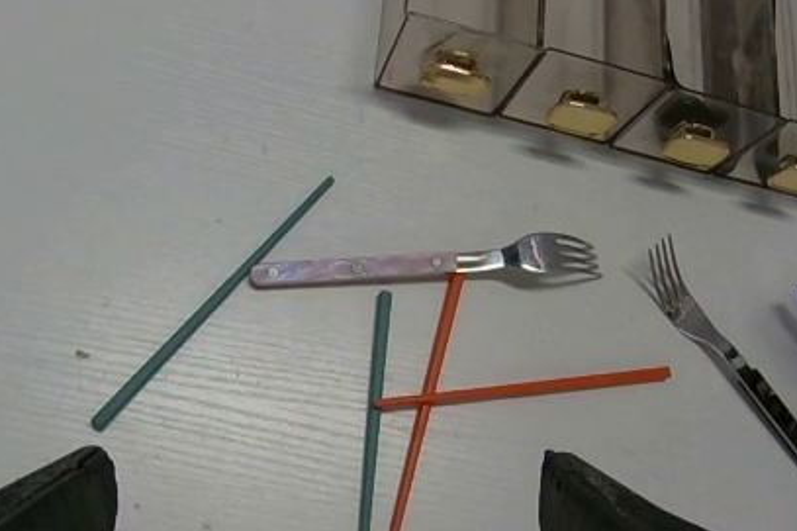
The fingertips would come level with the pale-handled silver fork at (543, 255) after a forward move of 0.256 metres.
Measured sideways from the fingers, the position of the pale-handled silver fork at (543, 255) is 0.114 metres right.
